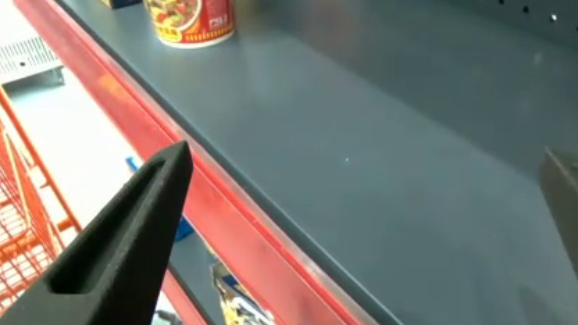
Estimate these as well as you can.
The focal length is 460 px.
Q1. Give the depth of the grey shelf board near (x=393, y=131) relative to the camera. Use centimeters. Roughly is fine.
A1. 30 cm

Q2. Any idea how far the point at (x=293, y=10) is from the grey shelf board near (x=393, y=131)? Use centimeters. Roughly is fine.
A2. 20 cm

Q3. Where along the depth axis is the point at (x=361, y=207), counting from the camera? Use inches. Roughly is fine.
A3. 10 in

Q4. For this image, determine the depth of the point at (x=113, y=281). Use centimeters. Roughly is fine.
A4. 8 cm

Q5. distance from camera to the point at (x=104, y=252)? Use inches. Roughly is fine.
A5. 4 in

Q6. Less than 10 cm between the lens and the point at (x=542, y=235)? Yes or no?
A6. No

